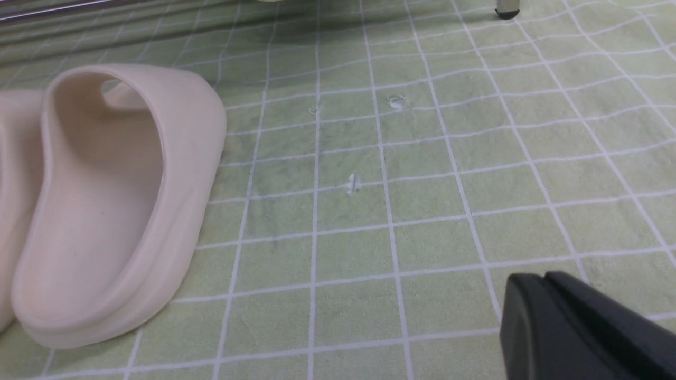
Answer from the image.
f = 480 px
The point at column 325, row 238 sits 30.1 cm from the camera.
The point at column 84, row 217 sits 31.2 cm from the camera.
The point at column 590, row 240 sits 26.9 cm from the camera.
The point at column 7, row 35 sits 64.6 cm from the camera.
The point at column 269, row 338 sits 25.6 cm from the camera.
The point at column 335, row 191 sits 33.0 cm from the camera.
